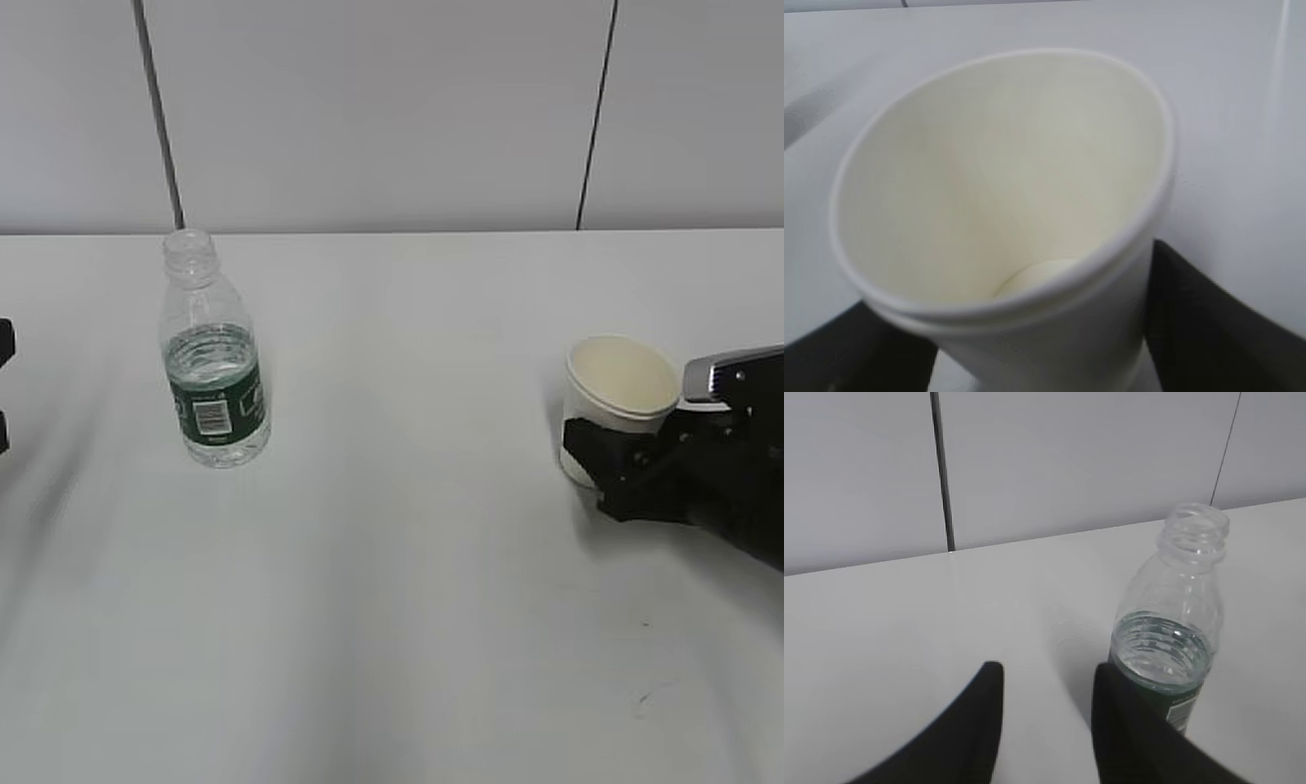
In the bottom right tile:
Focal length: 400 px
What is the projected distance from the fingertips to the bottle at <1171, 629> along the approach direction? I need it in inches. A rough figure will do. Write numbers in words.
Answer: four inches
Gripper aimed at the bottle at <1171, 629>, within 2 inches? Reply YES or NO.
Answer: NO
